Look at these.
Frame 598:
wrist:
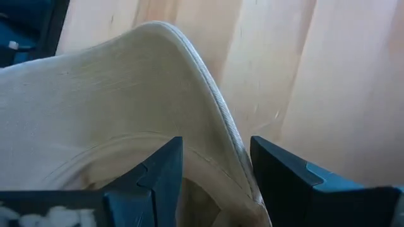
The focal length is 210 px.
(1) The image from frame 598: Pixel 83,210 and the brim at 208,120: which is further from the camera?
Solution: The brim at 208,120
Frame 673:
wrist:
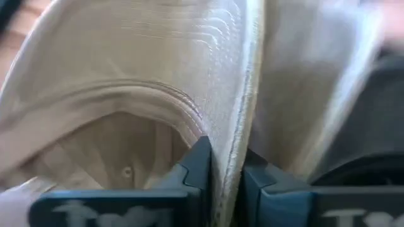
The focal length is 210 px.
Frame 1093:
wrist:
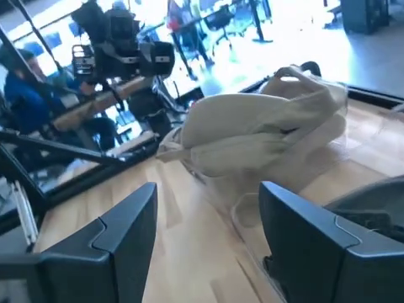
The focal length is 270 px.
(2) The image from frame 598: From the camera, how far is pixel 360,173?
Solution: ~11.9cm
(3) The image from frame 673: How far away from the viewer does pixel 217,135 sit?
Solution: ~9.1cm
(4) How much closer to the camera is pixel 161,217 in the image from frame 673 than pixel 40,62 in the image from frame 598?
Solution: 12.3cm
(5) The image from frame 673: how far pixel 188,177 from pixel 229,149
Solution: ~2.2cm
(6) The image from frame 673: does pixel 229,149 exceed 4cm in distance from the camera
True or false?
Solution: True
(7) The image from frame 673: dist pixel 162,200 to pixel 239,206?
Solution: ~5.8cm
